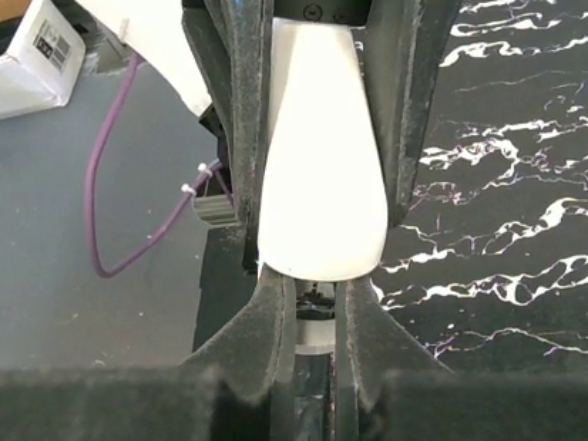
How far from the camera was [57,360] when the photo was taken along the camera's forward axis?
532 mm

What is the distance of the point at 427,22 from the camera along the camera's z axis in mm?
124

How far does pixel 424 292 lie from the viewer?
44.9cm

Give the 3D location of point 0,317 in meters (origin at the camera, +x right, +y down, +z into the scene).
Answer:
(-0.298, 0.099, 0.586)

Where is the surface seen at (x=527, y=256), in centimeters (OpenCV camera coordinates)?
(18.7, 2.9, 43.7)

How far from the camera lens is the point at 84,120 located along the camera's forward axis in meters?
0.734

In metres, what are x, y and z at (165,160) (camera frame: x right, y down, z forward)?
(-0.144, -0.069, 0.638)

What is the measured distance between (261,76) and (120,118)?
63.2 centimetres

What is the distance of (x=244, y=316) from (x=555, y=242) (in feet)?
1.305

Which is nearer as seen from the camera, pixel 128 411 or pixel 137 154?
pixel 128 411

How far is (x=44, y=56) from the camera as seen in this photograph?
2.411 feet

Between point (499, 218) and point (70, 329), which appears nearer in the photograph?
point (499, 218)

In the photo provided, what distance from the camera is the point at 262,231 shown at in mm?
126

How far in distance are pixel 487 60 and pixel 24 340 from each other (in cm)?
54.3

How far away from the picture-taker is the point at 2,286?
2.004 feet

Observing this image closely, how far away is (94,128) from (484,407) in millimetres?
744

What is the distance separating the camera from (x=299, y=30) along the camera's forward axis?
0.556 ft

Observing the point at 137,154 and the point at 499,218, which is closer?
the point at 499,218

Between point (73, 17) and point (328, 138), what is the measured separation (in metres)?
0.832

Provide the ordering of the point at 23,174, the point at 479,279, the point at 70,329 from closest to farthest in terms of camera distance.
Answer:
the point at 479,279 < the point at 70,329 < the point at 23,174

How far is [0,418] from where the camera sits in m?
0.033

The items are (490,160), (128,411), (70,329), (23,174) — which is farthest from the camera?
(23,174)

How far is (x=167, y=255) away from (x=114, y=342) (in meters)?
0.094
